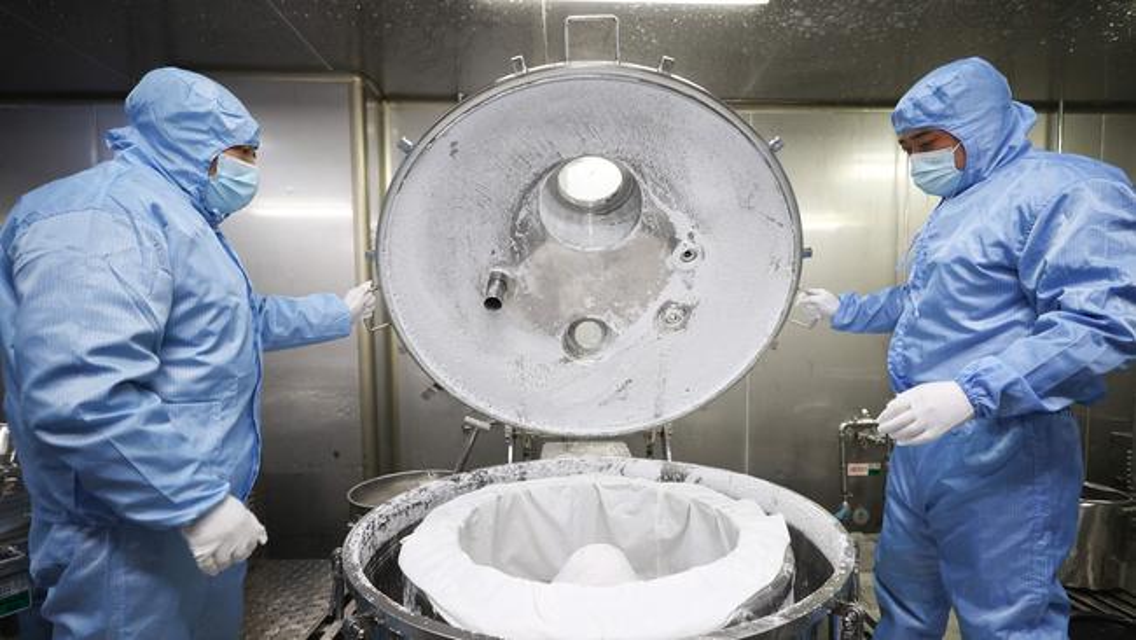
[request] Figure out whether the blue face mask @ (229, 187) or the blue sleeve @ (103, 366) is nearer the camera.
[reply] blue sleeve
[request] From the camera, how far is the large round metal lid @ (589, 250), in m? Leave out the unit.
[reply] 1.8
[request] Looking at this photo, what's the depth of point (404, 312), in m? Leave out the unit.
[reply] 1.7
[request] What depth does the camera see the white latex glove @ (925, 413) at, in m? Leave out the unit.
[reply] 1.6
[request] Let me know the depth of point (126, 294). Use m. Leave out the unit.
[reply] 1.4
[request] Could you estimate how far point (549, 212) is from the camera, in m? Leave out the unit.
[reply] 1.8
